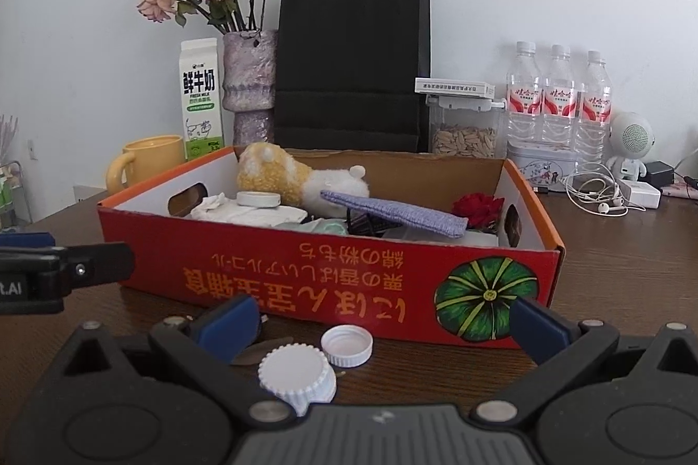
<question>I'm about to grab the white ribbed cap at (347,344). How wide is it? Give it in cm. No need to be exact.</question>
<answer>To fit around the white ribbed cap at (347,344), the fingers should spread 3 cm.</answer>
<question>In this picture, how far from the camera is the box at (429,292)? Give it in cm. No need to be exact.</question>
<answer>The box at (429,292) lies at roughly 21 cm from the camera.</answer>
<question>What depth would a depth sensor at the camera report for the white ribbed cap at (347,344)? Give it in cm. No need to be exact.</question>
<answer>The distance from the camera to the white ribbed cap at (347,344) is 22 cm.</answer>
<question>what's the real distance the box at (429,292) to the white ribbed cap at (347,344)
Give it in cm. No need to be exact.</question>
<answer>Between the box at (429,292) and the white ribbed cap at (347,344), the distance is 6 cm.</answer>
